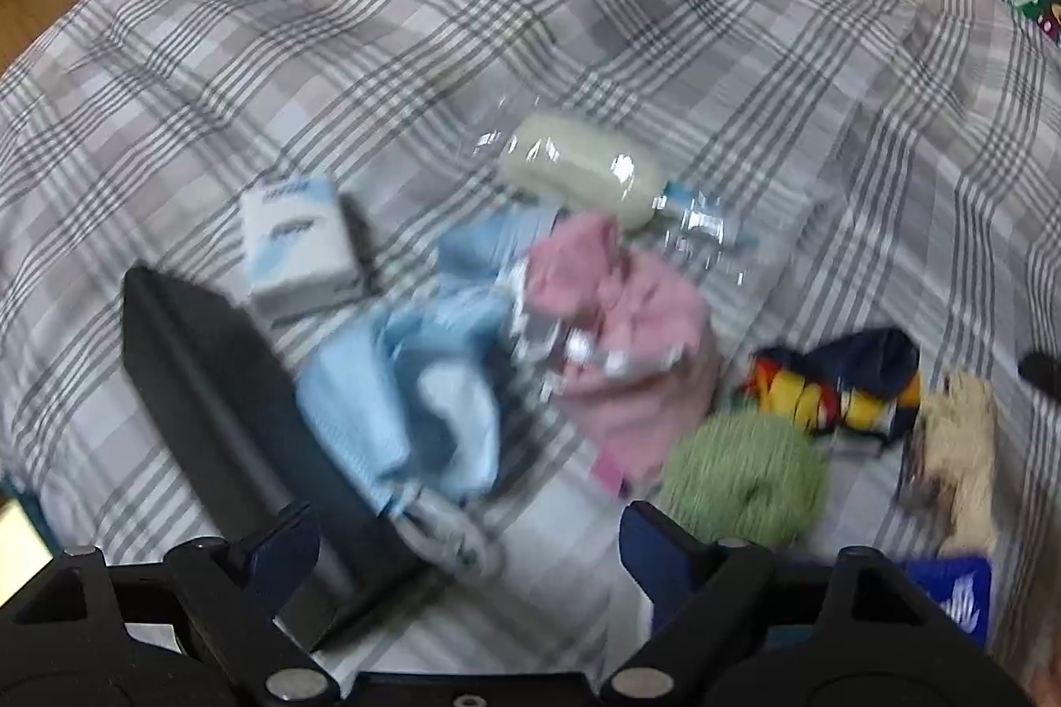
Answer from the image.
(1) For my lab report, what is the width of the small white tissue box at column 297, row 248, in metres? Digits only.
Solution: 0.049
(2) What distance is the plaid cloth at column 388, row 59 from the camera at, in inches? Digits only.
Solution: 12.6
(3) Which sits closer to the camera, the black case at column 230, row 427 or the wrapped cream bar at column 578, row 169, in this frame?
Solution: black case
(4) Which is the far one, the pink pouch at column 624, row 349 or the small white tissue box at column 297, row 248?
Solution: small white tissue box
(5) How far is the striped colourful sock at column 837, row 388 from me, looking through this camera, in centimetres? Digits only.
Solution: 20.6
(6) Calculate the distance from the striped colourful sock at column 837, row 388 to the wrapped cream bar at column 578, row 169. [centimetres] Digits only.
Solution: 16.1
